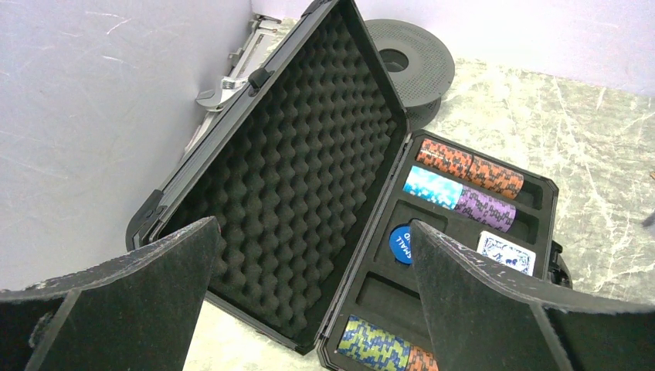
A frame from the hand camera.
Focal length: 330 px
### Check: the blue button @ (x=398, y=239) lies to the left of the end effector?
No.

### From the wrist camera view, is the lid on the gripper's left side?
Yes.

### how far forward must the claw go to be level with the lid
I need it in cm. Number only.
14.0

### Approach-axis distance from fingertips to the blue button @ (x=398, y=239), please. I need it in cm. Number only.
13.3

